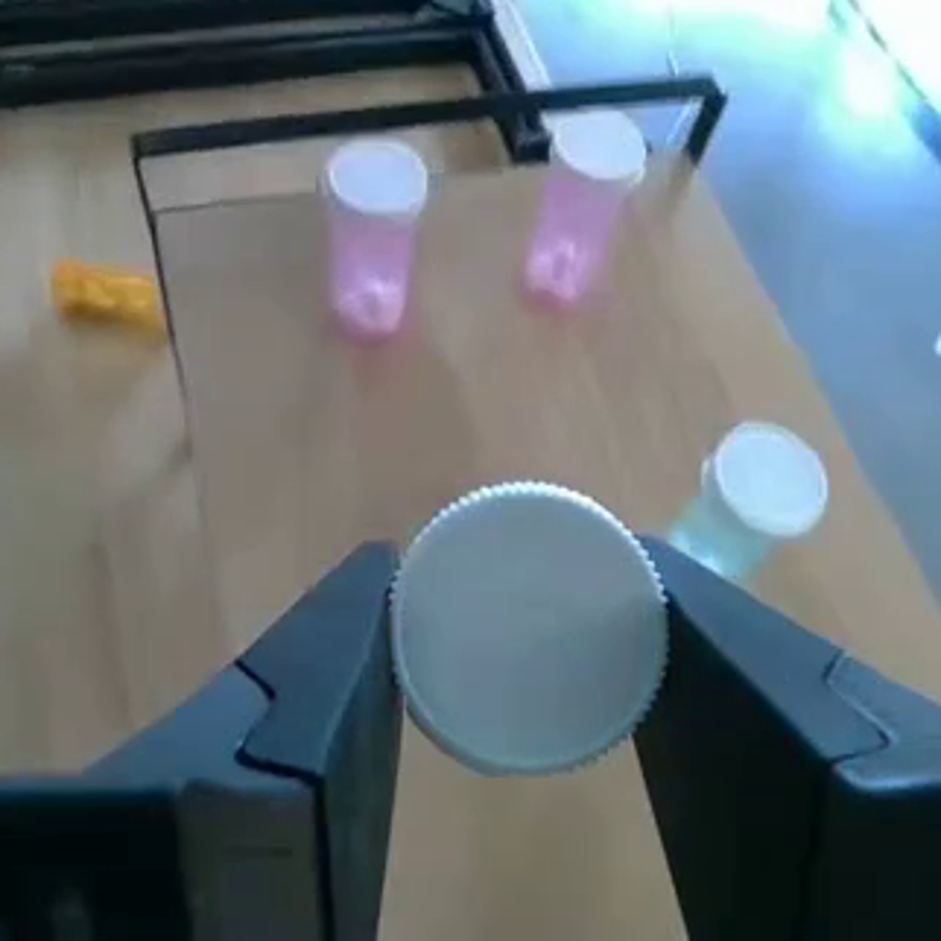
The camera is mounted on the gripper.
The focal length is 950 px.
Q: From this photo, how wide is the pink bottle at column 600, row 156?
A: 0.9 inches
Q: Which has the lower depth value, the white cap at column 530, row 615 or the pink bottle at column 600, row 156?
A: the white cap
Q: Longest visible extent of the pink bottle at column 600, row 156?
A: 2.5 inches
